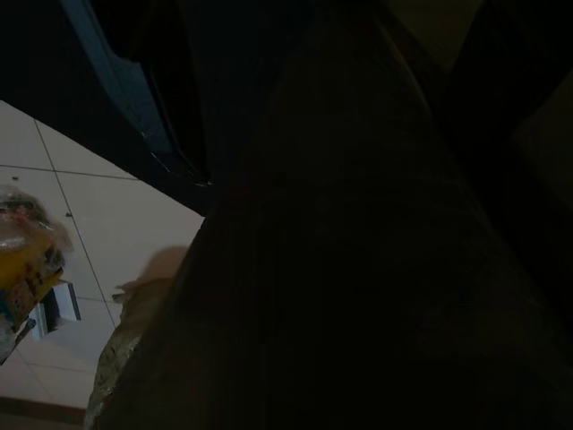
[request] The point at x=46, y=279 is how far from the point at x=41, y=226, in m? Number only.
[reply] 0.176
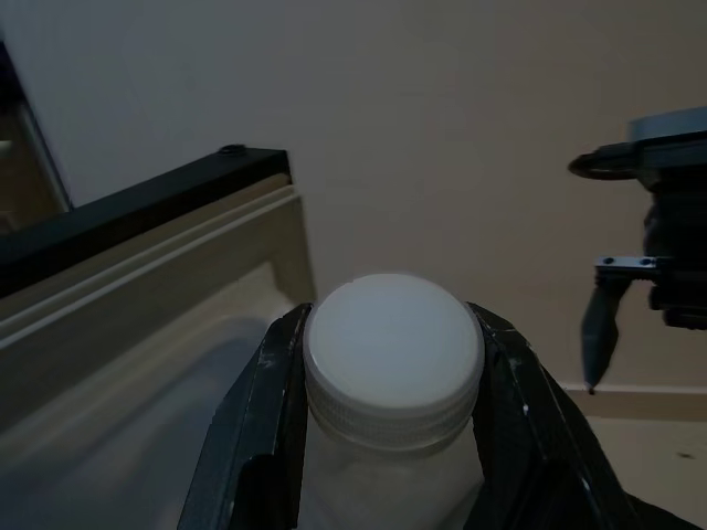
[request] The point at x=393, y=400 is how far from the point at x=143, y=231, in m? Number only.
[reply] 0.156
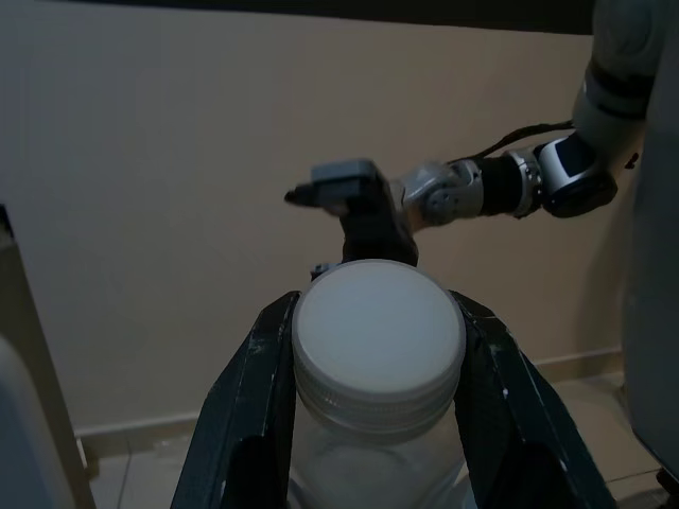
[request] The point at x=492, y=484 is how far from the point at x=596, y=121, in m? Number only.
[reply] 0.354
